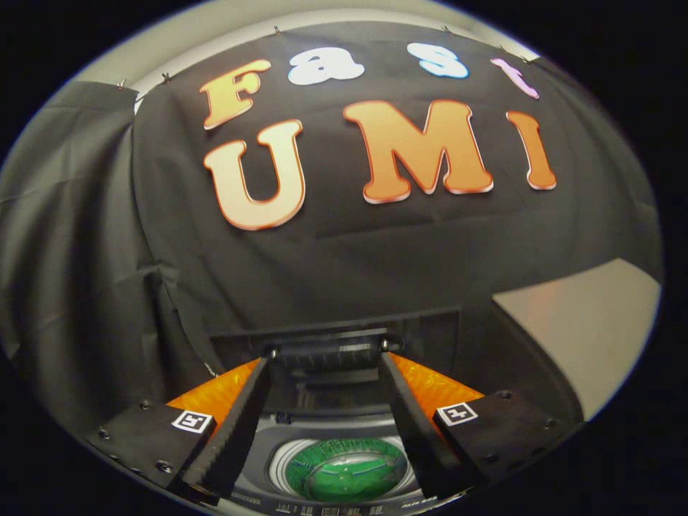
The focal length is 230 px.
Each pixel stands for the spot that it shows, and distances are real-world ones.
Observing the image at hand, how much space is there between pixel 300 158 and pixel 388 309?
529 millimetres

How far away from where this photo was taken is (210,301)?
27.56 inches

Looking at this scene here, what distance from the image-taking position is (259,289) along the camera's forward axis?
0.68 meters

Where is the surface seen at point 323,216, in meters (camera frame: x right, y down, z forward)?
(-0.051, -0.124, 0.594)

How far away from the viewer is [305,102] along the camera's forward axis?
1.711 feet

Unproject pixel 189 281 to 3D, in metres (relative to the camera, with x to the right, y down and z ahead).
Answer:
(-0.511, 0.085, 0.658)

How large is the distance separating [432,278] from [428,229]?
0.15m

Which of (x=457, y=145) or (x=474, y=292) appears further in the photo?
(x=474, y=292)

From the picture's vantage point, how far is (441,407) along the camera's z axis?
7.6 centimetres

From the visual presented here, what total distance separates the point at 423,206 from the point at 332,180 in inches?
9.43

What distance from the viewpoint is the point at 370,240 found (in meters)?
0.59

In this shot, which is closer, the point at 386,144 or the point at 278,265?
the point at 386,144

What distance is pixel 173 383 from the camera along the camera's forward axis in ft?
1.76

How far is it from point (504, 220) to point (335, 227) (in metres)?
0.47

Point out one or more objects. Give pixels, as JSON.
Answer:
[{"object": "small top-loading washing machine", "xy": [317, 422]}, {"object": "dark lid", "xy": [330, 355]}]

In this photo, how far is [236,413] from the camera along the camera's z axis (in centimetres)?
7.2

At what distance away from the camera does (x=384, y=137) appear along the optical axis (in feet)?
1.70
